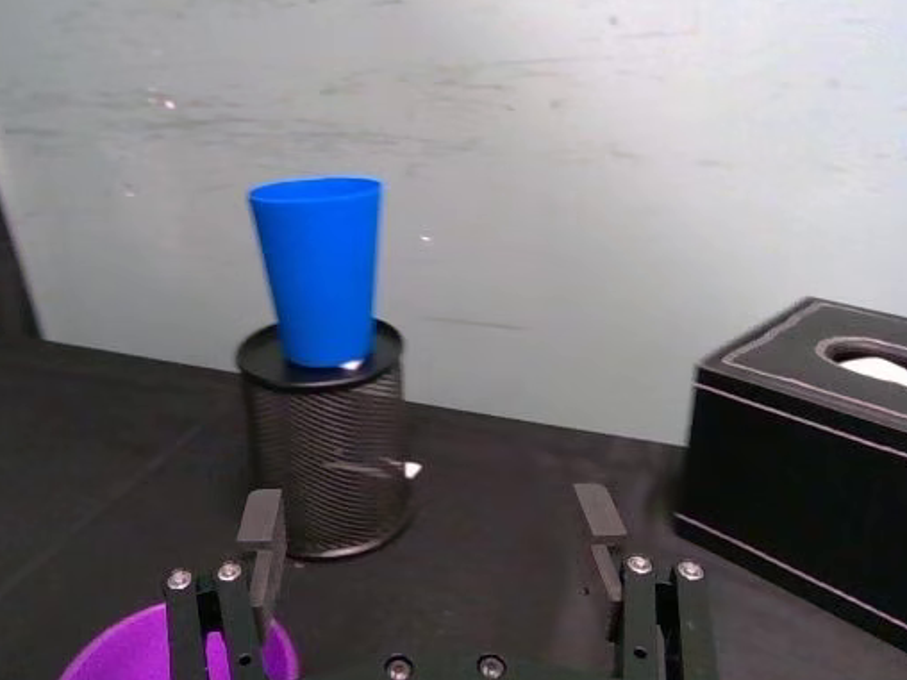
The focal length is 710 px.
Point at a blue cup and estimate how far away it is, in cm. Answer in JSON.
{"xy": [318, 223], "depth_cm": 30.7}
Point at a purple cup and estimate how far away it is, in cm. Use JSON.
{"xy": [120, 673], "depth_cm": 21.0}
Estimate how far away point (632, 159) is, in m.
0.640
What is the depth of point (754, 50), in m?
0.571
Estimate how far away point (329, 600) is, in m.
0.324
